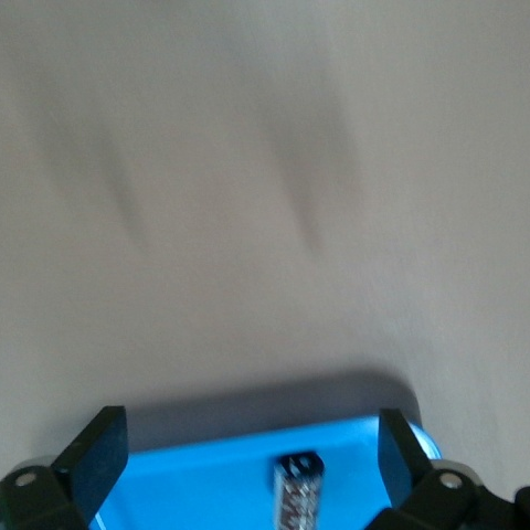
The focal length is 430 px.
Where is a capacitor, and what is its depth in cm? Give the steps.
Pixel: (295, 493)
Edges: (275, 490), (321, 490)
Size in the image = 321 − 275 = 46 px
Physical size ≈ 2.8 cm
Depth = focal length × physical size / size in the image = 430 × 2.8 / 46 = 26.2 cm
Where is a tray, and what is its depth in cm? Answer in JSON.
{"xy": [200, 480], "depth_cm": 29.0}
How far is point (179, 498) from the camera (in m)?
0.295
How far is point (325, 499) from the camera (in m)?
0.289
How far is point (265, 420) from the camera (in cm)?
27.4
